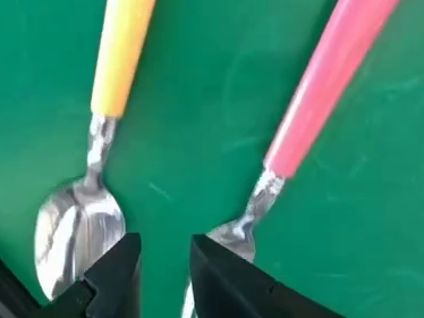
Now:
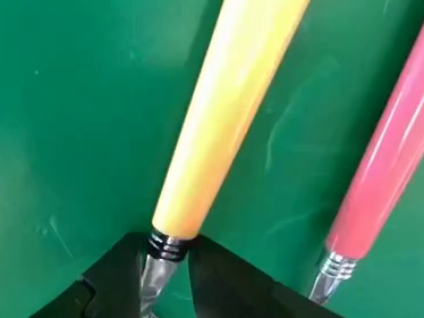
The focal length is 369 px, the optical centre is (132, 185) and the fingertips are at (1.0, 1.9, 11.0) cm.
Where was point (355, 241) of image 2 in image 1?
[284, 164]
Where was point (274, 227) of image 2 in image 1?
[231, 146]
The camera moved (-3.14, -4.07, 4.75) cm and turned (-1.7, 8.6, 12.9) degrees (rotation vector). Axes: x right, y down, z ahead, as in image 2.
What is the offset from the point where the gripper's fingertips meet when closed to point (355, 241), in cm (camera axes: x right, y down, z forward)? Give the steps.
Match in image 1: (284, 164)
Lens distortion: small
Corrected for the turn = (284, 164) rotated by (1.7, -8.6, -12.9) degrees = (214, 128)
Parallax in x = 214 − 355 = -141 px
Pixels from centre = 214 − 132 = 82 px
Depth = (focal length × move right − pixels from centre × move ahead) ÷ parallax = (369 × (-3.14) − 82 × 4.75) ÷ (-141) = (-1158.66 − 389.5) ÷ (-141) = -1548.16 ÷ (-141) = 11.0 cm
Right of the camera = (x − centre x) × depth ÷ focal length = (355 − 132) × 11.0 ÷ 369 = 6.6 cm
Down from the camera = (y − centre y) × depth ÷ focal length = (241 − 185) × 11.0 ÷ 369 = 1.7 cm
From the fingertips = (right, down, depth) − fingertips = (6.6, 1.7, 11.0) − (1.0, 1.9, 11.0) = (5.6, -0.2, 0.0) cm
If I closed now, would that point be between the fingertips? no
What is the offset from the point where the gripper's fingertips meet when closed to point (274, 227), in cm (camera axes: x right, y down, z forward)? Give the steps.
Match in image 1: (231, 146)
Lens distortion: small
Corrected for the turn = (231, 146) rotated by (1.7, -8.6, -12.9) degrees = (162, 122)
Parallax in x = 162 − 274 = -112 px
Pixels from centre = 162 − 132 = 30 px
Depth = (focal length × move right − pixels from centre × move ahead) ÷ parallax = (369 × (-3.14) − 30 × 4.75) ÷ (-112) = (-1158.66 − 142.5) ÷ (-112) = -1301.16 ÷ (-112) = 11.6 cm
Right of the camera = (x − centre x) × depth ÷ focal length = (274 − 132) × 11.6 ÷ 369 = 4.5 cm
Down from the camera = (y − centre y) × depth ÷ focal length = (227 − 185) × 11.6 ÷ 369 = 1.3 cm
From the fingertips = (right, down, depth) − fingertips = (4.5, 1.3, 11.6) − (1.0, 1.9, 11.0) = (3.5, -0.6, 0.6) cm
If I closed now, would that point be between the fingertips? maybe
